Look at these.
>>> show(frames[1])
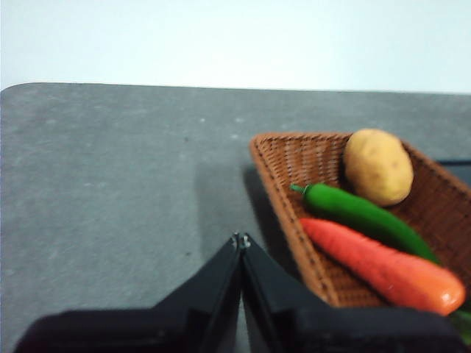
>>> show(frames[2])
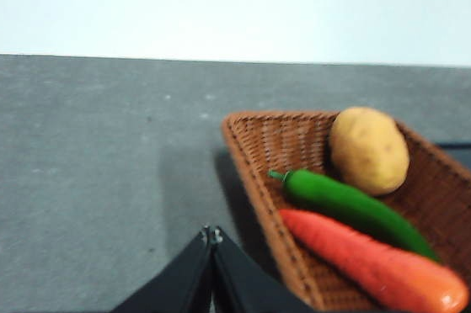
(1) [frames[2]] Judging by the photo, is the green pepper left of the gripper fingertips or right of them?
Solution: right
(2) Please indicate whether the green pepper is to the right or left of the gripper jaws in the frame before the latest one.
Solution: right
